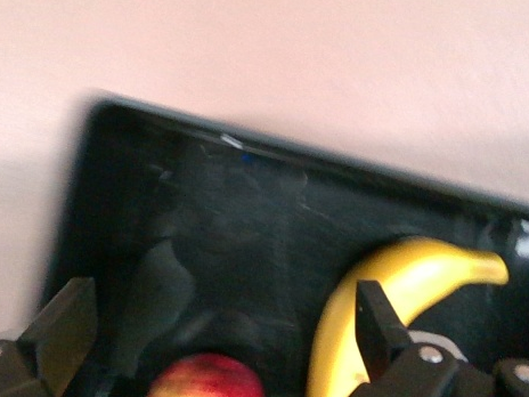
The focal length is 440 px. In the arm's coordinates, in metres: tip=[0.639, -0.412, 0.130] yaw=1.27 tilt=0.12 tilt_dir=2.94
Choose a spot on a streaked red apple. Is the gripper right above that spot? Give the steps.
Streaked red apple: at (205, 378)
Going straight down, the gripper lands at: (240, 238)
Gap right in the image ≈ -0.019 m
Gap up in the image ≈ -0.069 m
Image right, in the arm's axes = (cos(yaw), sin(yaw)) = (cos(1.27), sin(1.27)) = (0.296, 0.955)
Image up, in the arm's axes = (-sin(yaw), cos(yaw)) = (-0.955, 0.296)
Move = gap right · image right + gap up · image up = -0.019 · (0.296, 0.955) + (-0.069) · (-0.955, 0.296) = (0.060, -0.039) m
Target = tip + move = (0.639, -0.412) + (0.060, -0.039) = (0.699, -0.451) m
Distance to move = √(0.060² + (-0.039)²) = 0.072 m
Lined up (within 0.02 m)? 0.072 ≥ 0.02, so no
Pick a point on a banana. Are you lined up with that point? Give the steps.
Banana: at (417, 272)
Going straight down, the gripper lands at: (240, 238)
Gap right in the image ≈ 0.105 m
Gap up in the image ≈ -0.015 m
Image right, in the arm's axes = (cos(yaw), sin(yaw)) = (cos(1.27), sin(1.27)) = (0.296, 0.955)
Image up, in the arm's axes = (-sin(yaw), cos(yaw)) = (-0.955, 0.296)
Move = gap right · image right + gap up · image up = 0.105 · (0.296, 0.955) + (-0.015) · (-0.955, 0.296) = (0.045, 0.096) m
Target = tip + move = (0.639, -0.412) + (0.045, 0.096) = (0.684, -0.316) m
Distance to move = √(0.045² + 0.096²) = 0.106 m
Lined up (within 0.02 m)? 0.106 ≥ 0.02, so no
